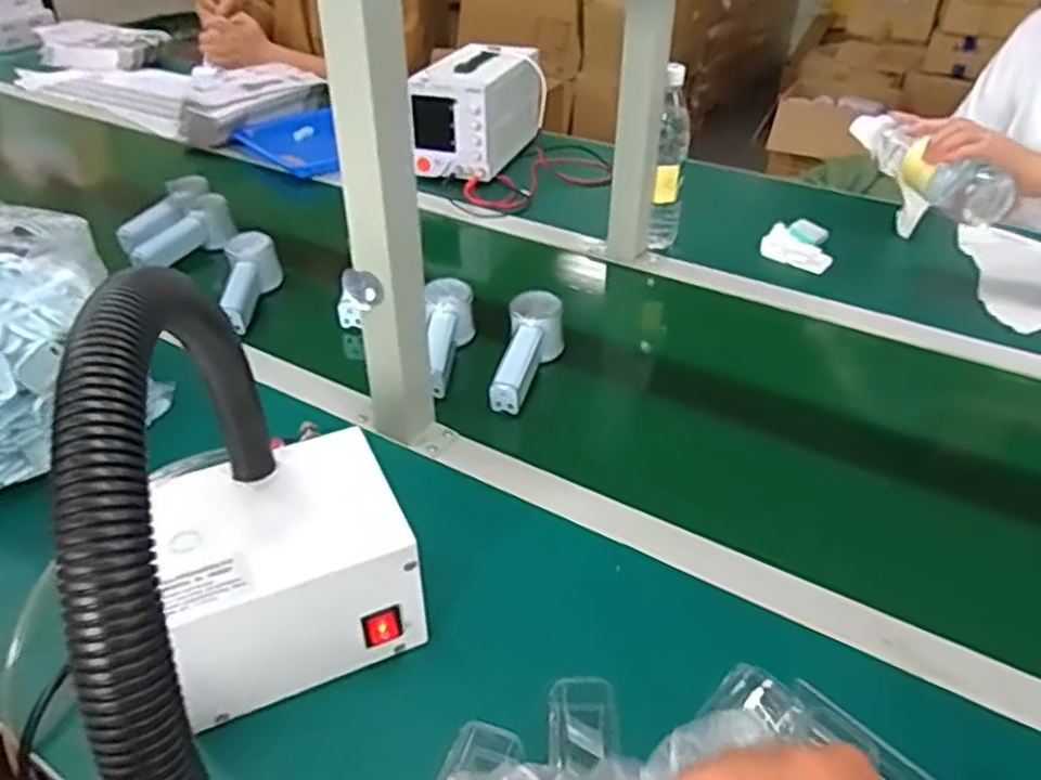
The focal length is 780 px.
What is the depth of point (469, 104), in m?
1.18
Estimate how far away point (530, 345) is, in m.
0.76
